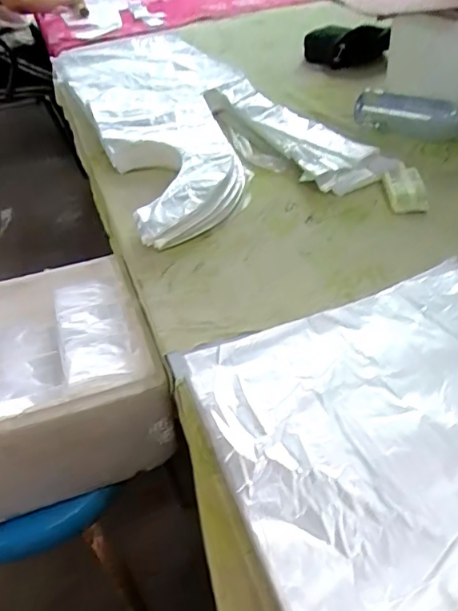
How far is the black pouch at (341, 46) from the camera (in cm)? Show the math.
Edge pixels: (303, 45), (389, 44)
True size: about 19.2 cm
Apparent size = sqrt((389 - 303)^2 + (45 - 44)^2) = 86 px
Focal length: about 490 px
Depth = focal length * true size / apparent size = 490 * 19.2 / 86 = 109.4 cm
